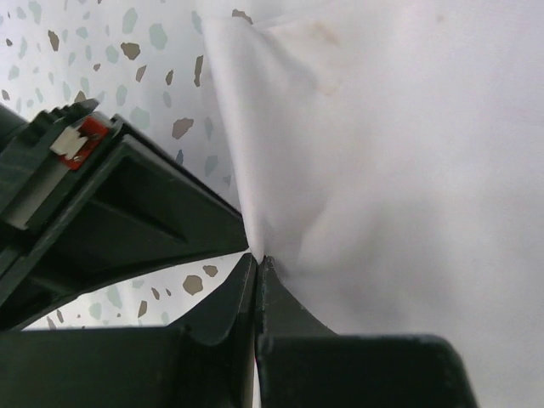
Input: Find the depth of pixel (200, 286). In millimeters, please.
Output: Pixel (200, 286) is at a depth of 236 mm.
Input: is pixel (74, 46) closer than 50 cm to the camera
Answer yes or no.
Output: yes
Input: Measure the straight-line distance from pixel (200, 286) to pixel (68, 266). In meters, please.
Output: The direct distance between pixel (200, 286) and pixel (68, 266) works out to 0.113 m.
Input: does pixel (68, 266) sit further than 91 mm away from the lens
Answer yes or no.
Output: yes
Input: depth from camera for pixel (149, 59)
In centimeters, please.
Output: Along the camera's viewing axis, pixel (149, 59) is 23.4 cm out.
